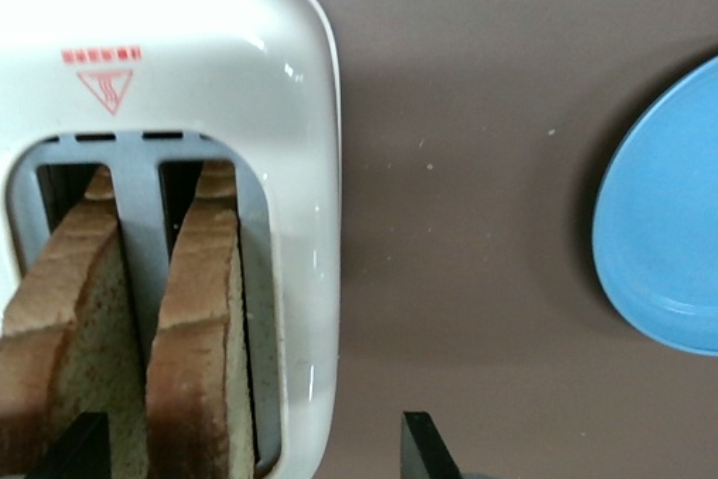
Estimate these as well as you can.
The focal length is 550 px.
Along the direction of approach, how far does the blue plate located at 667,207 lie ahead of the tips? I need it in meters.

0.170 m

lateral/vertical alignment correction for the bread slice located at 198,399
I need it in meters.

0.011 m to the left, 0.023 m up

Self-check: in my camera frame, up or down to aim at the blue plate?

up

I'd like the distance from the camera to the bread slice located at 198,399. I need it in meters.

0.130 m

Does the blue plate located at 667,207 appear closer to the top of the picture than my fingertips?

yes

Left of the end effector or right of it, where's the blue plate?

right

